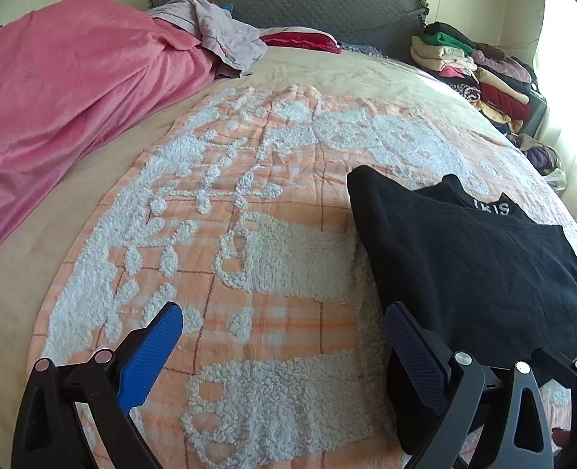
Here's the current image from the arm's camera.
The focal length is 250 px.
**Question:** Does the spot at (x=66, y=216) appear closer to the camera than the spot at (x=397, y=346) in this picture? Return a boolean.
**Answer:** false

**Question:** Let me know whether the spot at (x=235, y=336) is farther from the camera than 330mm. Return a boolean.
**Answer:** false

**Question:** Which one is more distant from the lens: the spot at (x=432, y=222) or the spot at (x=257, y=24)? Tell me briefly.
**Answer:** That's the spot at (x=257, y=24).

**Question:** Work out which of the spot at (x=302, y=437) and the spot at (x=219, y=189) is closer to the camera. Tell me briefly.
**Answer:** Should be the spot at (x=302, y=437).

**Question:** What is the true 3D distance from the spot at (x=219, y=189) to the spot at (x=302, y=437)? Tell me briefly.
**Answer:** roughly 217mm

